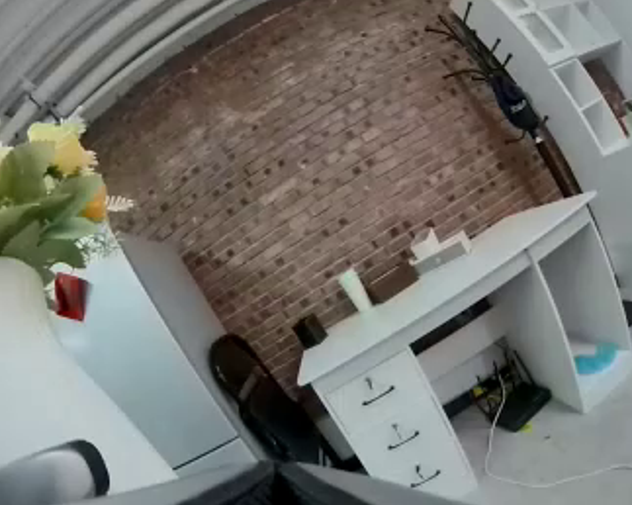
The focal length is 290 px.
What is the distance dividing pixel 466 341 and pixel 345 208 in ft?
2.863

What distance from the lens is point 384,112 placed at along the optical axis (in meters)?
1.580

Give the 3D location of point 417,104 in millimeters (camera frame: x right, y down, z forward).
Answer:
(557, -812, 1590)

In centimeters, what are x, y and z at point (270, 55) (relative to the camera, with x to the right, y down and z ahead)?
(-22.2, -113.9, 161.1)

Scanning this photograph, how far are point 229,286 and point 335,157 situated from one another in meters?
0.854

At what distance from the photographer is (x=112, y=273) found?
837 millimetres

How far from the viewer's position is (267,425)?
91.5cm

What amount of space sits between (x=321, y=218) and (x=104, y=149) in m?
1.372

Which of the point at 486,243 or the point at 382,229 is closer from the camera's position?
the point at 486,243

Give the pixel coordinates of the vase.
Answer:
(20, 365)

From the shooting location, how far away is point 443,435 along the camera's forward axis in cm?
86.4

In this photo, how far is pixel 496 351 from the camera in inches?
53.51

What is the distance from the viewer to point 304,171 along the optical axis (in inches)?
60.48

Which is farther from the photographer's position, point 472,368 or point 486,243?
point 472,368

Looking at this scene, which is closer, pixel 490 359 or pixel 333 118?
pixel 490 359

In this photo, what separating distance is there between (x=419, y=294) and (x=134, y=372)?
1044 millimetres

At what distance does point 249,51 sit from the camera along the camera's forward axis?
161.5cm

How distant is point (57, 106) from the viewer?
4.172 ft
